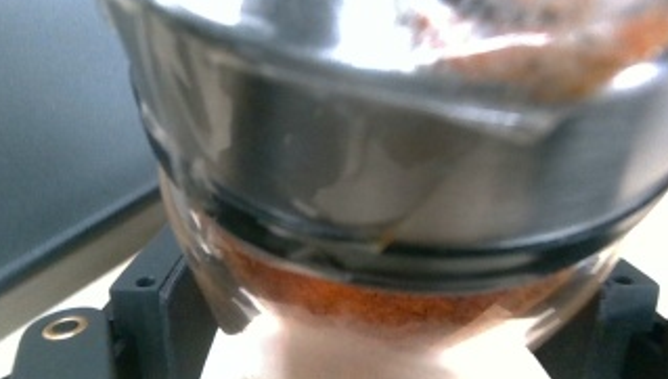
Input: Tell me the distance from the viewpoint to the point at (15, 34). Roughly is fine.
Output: The depth is 0.19 meters.
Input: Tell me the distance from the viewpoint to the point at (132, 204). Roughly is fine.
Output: The depth is 0.14 meters.
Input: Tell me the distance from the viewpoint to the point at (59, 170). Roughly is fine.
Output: The depth is 0.15 meters.
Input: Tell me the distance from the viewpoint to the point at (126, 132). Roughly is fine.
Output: The depth is 0.16 meters.
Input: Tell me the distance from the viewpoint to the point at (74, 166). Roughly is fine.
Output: The depth is 0.15 meters.
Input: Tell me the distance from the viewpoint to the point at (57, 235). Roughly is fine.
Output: The depth is 0.14 meters.
